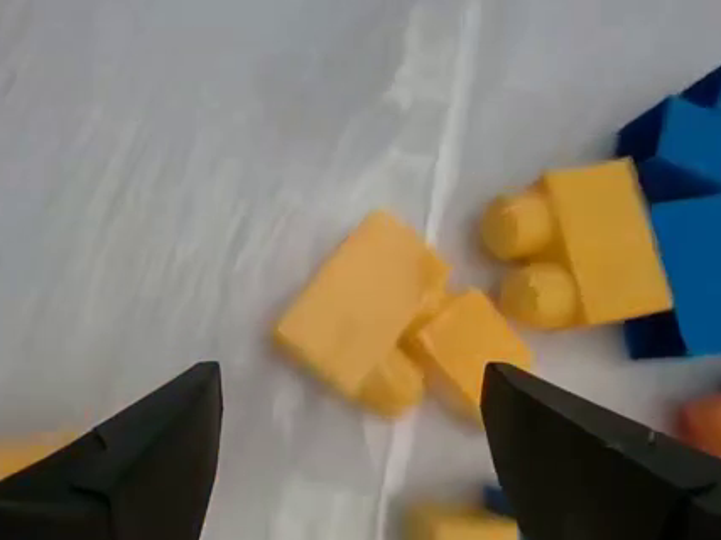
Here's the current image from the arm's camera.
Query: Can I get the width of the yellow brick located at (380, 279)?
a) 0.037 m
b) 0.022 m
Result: a)
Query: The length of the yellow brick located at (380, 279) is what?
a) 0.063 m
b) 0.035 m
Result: a)
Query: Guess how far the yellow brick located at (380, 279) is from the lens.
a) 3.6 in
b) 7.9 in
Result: b)
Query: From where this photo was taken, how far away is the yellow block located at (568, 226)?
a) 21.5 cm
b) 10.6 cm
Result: a)
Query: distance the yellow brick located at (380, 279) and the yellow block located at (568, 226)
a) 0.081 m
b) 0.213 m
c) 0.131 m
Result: a)
